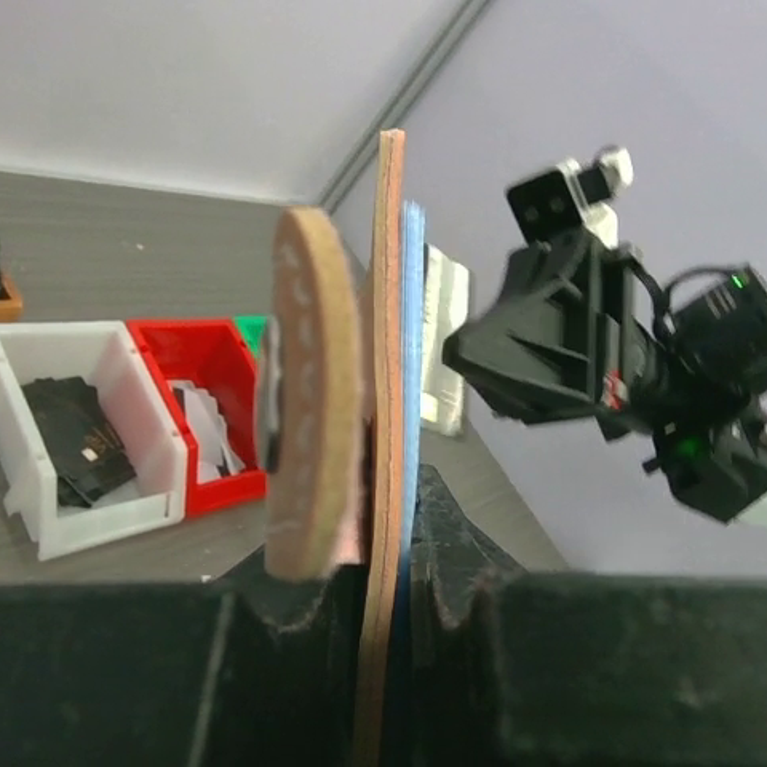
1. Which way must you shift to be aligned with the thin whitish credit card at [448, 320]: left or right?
right
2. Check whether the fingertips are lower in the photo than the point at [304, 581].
no
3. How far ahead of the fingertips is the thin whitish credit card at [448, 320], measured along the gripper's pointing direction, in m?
approx. 0.154 m
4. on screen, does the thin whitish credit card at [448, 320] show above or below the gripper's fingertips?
above
